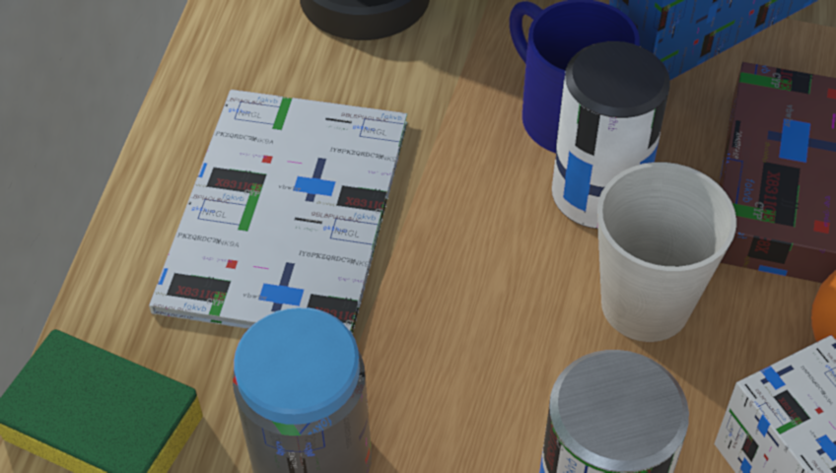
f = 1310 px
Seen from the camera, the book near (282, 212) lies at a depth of 90.5 centimeters.
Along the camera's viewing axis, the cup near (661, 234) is 85.4 centimeters out.
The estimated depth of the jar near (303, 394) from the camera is 68.9 centimeters.
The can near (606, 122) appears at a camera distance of 81.5 centimeters.
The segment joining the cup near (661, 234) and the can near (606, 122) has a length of 8.9 centimeters.
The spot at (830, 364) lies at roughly 75.1 centimeters from the camera.
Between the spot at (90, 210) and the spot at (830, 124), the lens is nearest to the spot at (830, 124).
